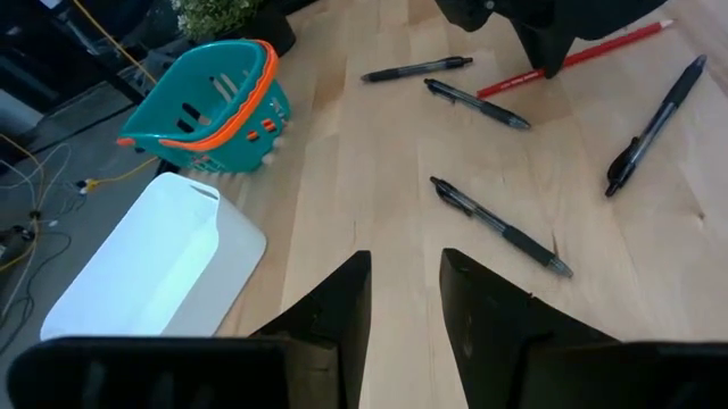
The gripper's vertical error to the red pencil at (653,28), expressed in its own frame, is 9 centimeters up.
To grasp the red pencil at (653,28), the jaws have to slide right.
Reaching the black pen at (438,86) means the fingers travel 7 centimeters to the right, 4 centimeters up and 32 centimeters forward.
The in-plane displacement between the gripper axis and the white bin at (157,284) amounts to 26 centimeters to the left and 18 centimeters down.
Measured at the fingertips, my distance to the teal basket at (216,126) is 35 centimeters.
